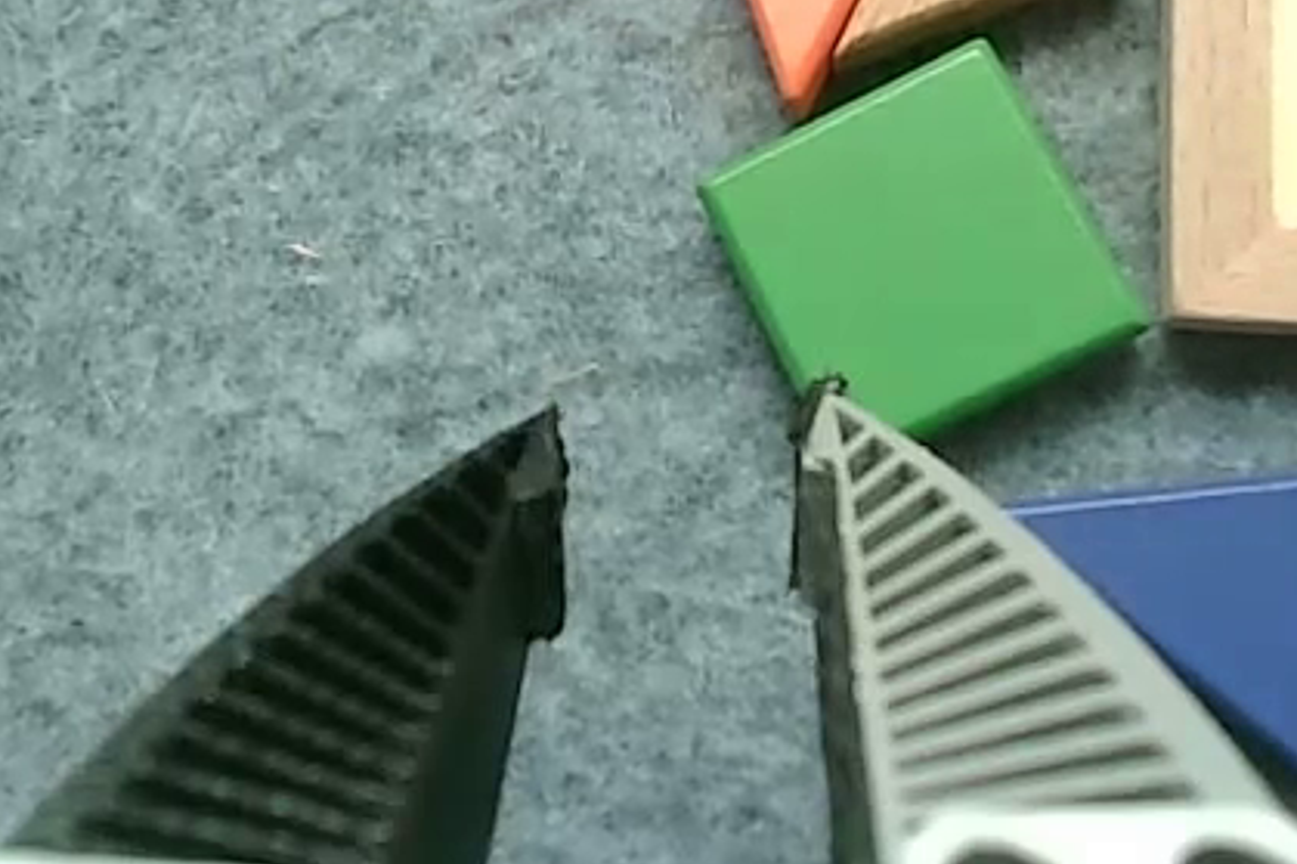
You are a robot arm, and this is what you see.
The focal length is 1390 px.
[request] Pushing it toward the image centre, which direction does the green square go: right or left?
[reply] Left.
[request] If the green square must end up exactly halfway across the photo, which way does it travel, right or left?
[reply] Left.
